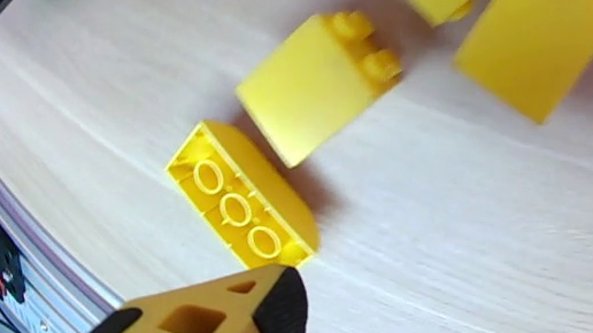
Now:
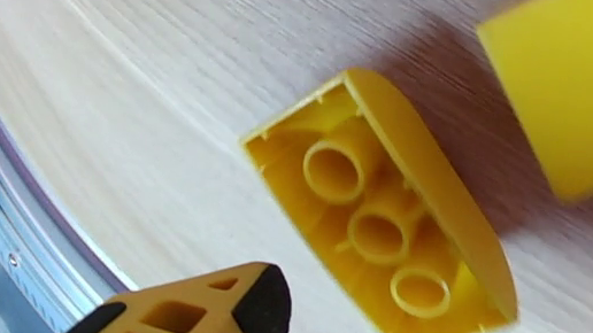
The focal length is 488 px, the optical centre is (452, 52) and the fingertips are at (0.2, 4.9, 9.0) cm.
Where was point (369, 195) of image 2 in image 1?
[227, 187]
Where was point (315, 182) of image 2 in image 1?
[201, 184]
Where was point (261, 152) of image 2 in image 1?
[175, 172]
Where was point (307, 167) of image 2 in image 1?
[196, 176]
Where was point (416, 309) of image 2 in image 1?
[265, 254]
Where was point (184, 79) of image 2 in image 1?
[142, 149]
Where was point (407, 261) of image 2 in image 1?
[253, 224]
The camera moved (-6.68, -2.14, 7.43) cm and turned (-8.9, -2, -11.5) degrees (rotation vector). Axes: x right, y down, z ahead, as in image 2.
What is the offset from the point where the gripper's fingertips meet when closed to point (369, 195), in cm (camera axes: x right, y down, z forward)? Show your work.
In image 1: (227, 187)
Lens distortion: too large to triangulate
Estimated depth ~ 9.4 cm
Right of the camera ~ -1.7 cm
Down from the camera ~ 2.9 cm
From the fingertips = (right, down, depth) - fingertips = (-1.7, 2.9, 9.4) - (0.2, 4.9, 9.0) = (-1.9, -2.0, 0.4) cm
Between the fingers? maybe
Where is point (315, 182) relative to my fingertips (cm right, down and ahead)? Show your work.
In image 1: (201, 184)
Lens distortion: too large to triangulate
Estimated depth ~ 9.2 cm
Right of the camera ~ -2.8 cm
Down from the camera ~ 2.6 cm
From the fingertips = (right, down, depth) - fingertips = (-2.8, 2.6, 9.2) - (0.2, 4.9, 9.0) = (-3.0, -2.3, 0.2) cm
Between the fingers? no
